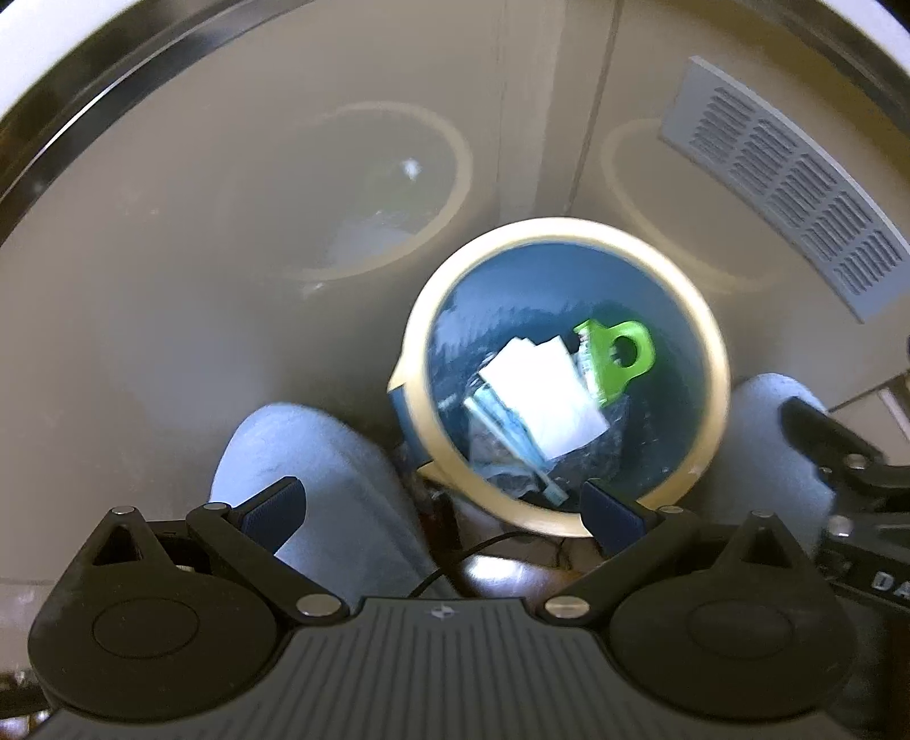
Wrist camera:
The white paper at pixel (535,378): how long?
Answer:
roughly 16.1 centimeters
Compared to 4 centimeters, is the white paper at pixel (535,378) wider?
Answer:
yes
Not the pixel distance, the real one: how far is the grey vent grille at pixel (718,122) from the white paper at pixel (535,378)?
Answer:
roughly 36.0 centimeters
